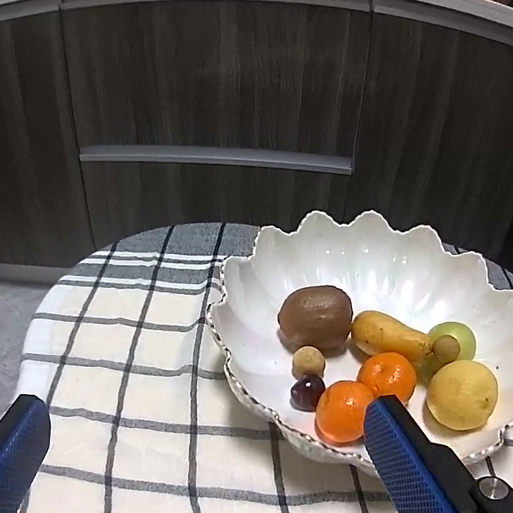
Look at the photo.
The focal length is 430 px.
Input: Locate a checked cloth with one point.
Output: (156, 507)
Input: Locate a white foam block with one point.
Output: No white foam block in view, so I can't say.
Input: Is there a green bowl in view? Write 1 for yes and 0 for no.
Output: 0
